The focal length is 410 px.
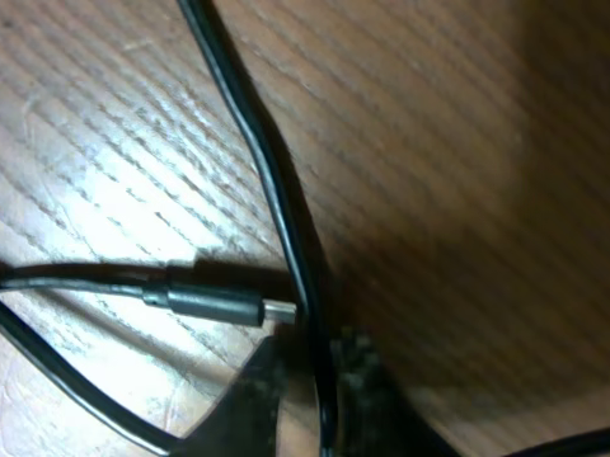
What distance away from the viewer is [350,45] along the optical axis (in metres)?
0.079

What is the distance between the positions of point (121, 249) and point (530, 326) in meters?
0.094

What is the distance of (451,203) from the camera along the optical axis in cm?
8.6

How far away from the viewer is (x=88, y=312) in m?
0.098

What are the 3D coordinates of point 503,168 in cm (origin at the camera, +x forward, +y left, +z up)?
(8.3, -4.0, 1.2)

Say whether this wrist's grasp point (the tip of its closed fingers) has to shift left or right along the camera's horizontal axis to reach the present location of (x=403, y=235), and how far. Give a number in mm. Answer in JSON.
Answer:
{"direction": "right", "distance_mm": 21}

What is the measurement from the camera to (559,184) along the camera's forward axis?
83 millimetres

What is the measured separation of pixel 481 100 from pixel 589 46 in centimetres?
2.1

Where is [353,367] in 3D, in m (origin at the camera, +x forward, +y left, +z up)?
(0.081, -0.010, -0.027)

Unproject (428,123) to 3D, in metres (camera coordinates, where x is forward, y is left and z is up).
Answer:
(0.082, -0.025, 0.021)

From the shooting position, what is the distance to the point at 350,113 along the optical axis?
8.3cm

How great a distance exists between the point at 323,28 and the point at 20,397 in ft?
0.382

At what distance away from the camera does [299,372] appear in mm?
97

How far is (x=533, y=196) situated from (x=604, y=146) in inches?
0.63

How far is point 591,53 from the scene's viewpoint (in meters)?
0.077

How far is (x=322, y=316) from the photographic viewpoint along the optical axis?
0.092 m

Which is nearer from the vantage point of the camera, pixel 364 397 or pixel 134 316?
pixel 364 397

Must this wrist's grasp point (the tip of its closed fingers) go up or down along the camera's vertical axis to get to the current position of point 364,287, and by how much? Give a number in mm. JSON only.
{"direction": "up", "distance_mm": 21}

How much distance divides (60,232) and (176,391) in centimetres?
4.7

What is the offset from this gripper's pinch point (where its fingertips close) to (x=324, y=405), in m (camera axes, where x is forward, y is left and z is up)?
(0.001, -0.005, -0.007)

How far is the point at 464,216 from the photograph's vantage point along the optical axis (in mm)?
86

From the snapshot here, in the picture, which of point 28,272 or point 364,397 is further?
point 28,272

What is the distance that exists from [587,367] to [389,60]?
0.081 metres

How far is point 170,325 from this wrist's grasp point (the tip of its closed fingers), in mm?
34
